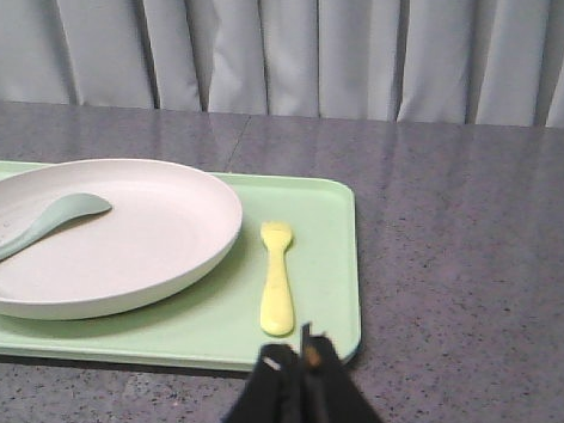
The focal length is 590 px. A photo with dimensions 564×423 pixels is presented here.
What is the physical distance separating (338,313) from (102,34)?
0.54 metres

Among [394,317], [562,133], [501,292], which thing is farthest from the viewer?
[562,133]

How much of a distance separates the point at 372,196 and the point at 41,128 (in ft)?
1.36

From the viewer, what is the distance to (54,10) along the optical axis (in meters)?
0.76

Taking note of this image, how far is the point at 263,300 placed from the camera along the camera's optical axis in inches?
15.58

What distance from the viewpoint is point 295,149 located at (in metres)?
0.67

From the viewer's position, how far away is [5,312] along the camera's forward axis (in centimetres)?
35.7

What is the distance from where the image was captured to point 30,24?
0.77 metres

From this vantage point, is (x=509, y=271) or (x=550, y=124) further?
(x=550, y=124)

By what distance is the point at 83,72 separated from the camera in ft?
2.57

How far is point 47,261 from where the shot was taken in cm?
43.6

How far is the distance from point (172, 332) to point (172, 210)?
0.16 meters

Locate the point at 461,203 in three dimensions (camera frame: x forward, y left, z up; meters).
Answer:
(0.552, -0.169, 0.007)

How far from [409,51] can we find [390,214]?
0.30 metres

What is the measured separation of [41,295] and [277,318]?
0.16m

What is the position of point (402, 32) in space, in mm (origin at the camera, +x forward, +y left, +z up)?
(745, -151, 224)

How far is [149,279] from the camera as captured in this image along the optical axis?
0.42m

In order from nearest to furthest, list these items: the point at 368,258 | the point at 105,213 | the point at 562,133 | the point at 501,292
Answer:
the point at 501,292, the point at 368,258, the point at 105,213, the point at 562,133

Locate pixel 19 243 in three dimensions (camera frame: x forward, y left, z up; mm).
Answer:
(445, 197, -24)

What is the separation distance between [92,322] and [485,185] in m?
0.40

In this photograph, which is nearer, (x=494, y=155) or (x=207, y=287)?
(x=207, y=287)

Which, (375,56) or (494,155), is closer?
(494,155)

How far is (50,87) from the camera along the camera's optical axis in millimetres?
803
